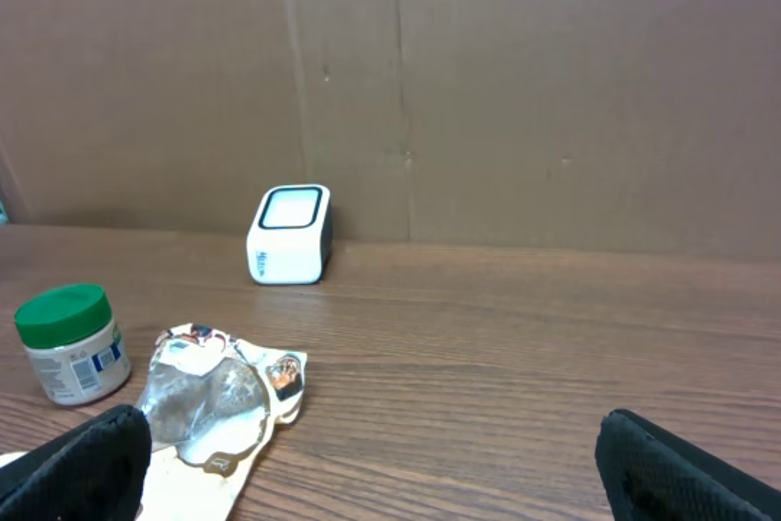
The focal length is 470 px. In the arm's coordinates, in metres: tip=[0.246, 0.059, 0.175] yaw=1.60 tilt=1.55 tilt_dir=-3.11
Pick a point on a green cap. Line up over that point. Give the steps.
Green cap: at (67, 313)
Going straight down, the gripper lands: below the picture
Error right in the picture ≈ -0.258 m
Error up in the picture ≈ 0.243 m
Picture right, in the arm's axes = (cos(yaw), sin(yaw)) = (cos(1.60), sin(1.60)) = (-0.029, 1.000)
Picture up, in the arm's axes = (-sin(yaw), cos(yaw)) = (-1.000, -0.029)
Move = error right × picture right + error up × picture up = -0.258 × (-0.029, 1.000) + 0.243 × (-1.000, -0.029) = (-0.236, -0.265) m
Goal = tip + move = (0.246, 0.059) + (-0.236, -0.265) = (0.010, -0.206) m
Length of the move = √((-0.236)² + (-0.265)²) = 0.355 m
Already lined up (within 0.02 m)? 0.355 ≥ 0.02, so no
